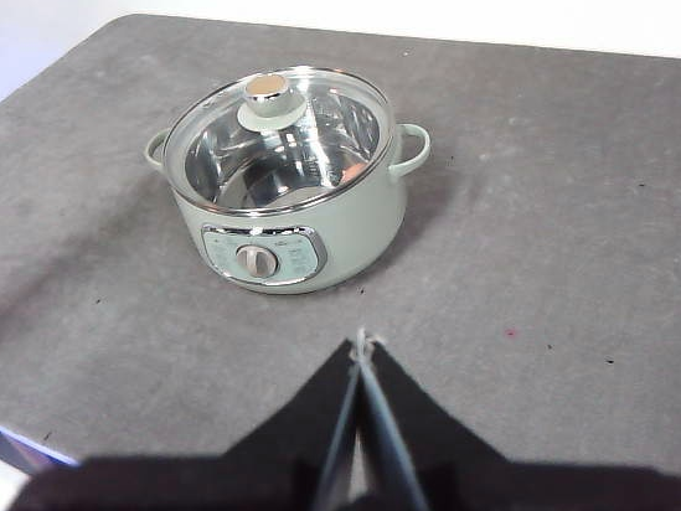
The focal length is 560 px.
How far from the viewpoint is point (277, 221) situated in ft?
1.661

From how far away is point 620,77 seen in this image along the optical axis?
77.0cm

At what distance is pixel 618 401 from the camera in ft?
1.552

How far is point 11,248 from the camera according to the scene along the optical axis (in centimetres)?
72.8

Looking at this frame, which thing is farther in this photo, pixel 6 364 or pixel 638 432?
pixel 6 364

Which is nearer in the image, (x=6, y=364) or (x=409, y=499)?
(x=409, y=499)

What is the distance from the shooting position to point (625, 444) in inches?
17.66

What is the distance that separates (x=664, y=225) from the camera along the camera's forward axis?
1.926ft

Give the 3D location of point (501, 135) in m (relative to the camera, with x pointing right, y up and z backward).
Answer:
(0.213, 0.159, -0.729)

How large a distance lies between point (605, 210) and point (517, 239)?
107 mm

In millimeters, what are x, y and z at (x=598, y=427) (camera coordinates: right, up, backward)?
(215, -143, -462)

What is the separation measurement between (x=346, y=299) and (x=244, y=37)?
2.122 ft

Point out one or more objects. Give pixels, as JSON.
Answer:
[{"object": "lid", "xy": [278, 137]}]

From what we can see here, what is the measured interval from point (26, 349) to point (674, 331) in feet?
2.135

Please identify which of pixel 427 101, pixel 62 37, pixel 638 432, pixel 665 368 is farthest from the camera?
pixel 62 37

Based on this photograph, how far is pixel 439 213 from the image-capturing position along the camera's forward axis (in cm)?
65.4

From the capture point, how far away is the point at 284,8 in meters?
1.021

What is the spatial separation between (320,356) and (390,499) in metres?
0.463
